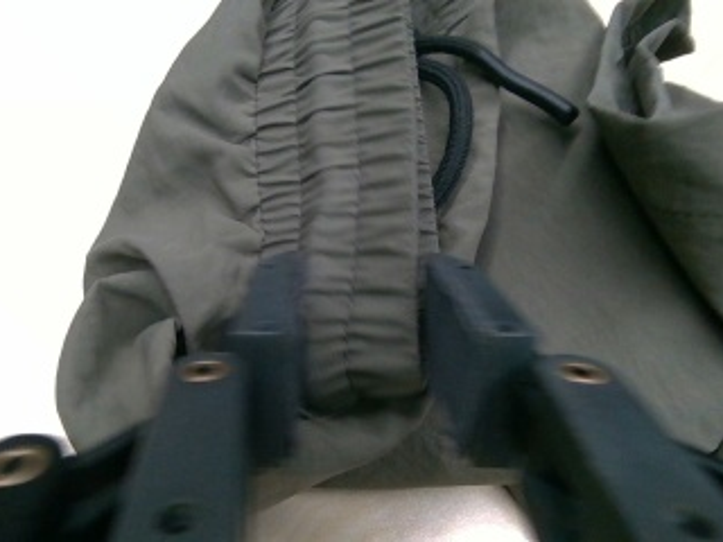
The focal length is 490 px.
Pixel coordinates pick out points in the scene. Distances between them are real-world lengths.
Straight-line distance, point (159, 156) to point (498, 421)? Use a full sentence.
The real-world distance between point (159, 156) and point (498, 421) is approximately 0.119 m.

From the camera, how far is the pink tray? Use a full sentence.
I don't see a pink tray.

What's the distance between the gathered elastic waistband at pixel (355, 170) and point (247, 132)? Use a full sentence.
The distance separating the gathered elastic waistband at pixel (355, 170) and point (247, 132) is roughly 0.038 m.

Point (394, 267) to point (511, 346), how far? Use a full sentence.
The distance from point (394, 267) to point (511, 346) is 0.046 m.

